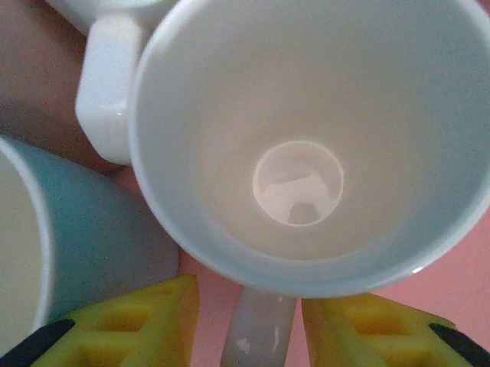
<question>If the pale blue mug at x=92, y=228 were in the middle of the frame, which direction, left or right, would the camera turn to put the handle at x=257, y=332 there instead?</question>
<answer>right</answer>
<question>If things can only be pushed leftward in the camera's view, which of the pale blue mug at x=92, y=228 or the handle at x=257, y=332 should be pushed to widen the gap between them?</question>
<answer>the pale blue mug</answer>
